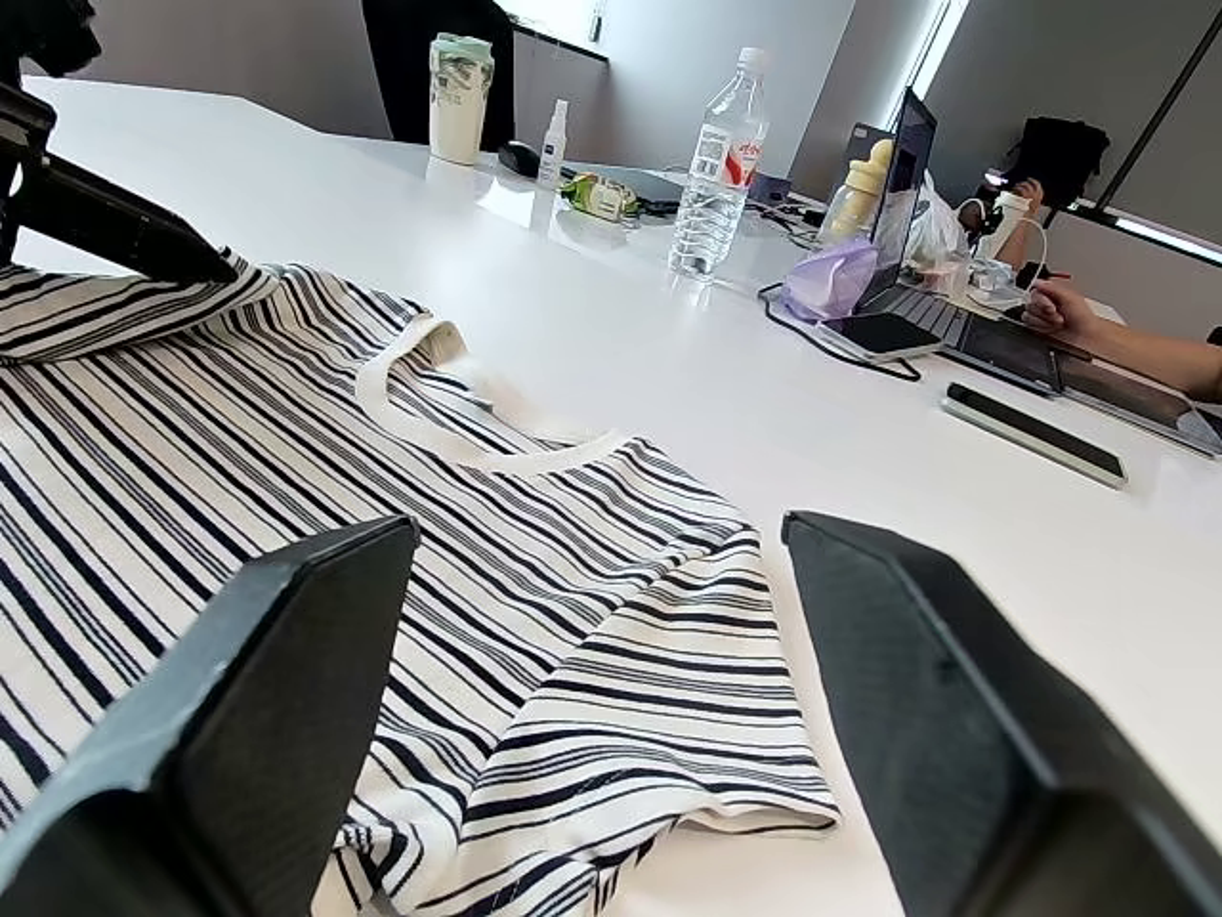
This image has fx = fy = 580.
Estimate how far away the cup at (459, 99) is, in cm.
84.4
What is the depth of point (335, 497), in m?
0.240
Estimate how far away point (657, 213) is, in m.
0.984
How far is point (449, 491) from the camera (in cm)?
26.0
